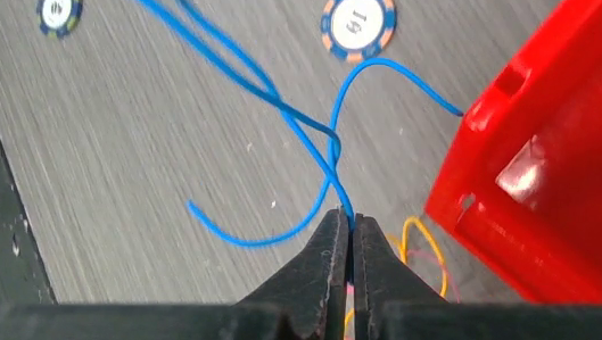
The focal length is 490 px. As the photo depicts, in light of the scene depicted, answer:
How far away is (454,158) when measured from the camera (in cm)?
16.0

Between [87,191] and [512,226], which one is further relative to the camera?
[87,191]

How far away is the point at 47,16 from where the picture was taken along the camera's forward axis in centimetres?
35.2

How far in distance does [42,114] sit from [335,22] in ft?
0.720

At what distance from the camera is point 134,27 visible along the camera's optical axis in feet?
1.042

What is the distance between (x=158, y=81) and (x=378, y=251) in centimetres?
23.4

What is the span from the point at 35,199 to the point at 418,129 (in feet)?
0.872

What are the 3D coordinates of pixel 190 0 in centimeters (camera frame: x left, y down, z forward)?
(6.4, -10.0, 29.8)

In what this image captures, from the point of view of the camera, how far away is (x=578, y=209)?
19.4 centimetres

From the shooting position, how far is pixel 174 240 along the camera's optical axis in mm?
295

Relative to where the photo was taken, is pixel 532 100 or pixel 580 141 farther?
pixel 580 141

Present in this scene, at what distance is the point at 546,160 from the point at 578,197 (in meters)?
0.020

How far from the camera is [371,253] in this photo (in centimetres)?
10.6

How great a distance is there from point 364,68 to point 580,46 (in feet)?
0.372

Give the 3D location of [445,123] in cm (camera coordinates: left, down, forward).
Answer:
(-6.8, -2.2, 22.4)

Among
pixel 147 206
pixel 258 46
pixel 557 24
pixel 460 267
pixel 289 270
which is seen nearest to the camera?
pixel 289 270

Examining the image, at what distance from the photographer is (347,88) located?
246 mm

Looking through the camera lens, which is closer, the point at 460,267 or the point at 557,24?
the point at 557,24

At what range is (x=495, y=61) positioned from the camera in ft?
0.704

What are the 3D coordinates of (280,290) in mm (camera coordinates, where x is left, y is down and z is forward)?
(3, 21, 88)

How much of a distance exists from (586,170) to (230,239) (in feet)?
0.598

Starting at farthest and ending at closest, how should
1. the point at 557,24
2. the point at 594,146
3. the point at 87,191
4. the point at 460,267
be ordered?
the point at 87,191 → the point at 460,267 → the point at 594,146 → the point at 557,24

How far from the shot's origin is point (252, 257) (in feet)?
0.886
